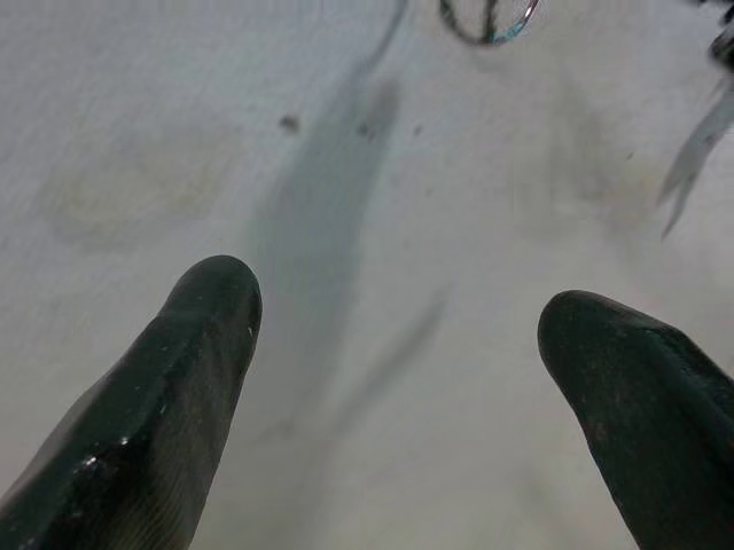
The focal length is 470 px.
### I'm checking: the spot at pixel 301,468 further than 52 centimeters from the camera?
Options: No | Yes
No

